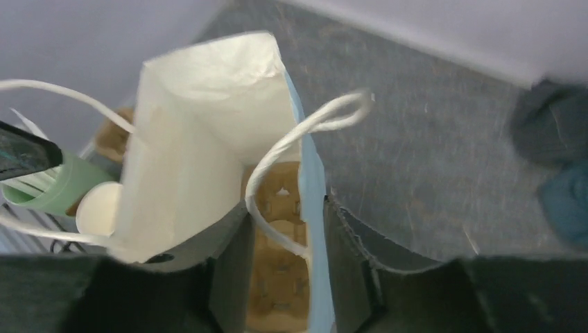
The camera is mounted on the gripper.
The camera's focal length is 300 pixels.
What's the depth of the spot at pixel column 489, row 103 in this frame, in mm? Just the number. 532
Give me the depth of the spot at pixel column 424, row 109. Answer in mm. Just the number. 551
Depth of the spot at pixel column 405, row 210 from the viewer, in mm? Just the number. 489
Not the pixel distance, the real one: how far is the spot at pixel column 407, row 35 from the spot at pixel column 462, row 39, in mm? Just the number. 104
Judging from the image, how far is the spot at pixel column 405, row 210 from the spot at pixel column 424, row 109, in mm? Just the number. 197
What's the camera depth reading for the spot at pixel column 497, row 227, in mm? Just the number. 453
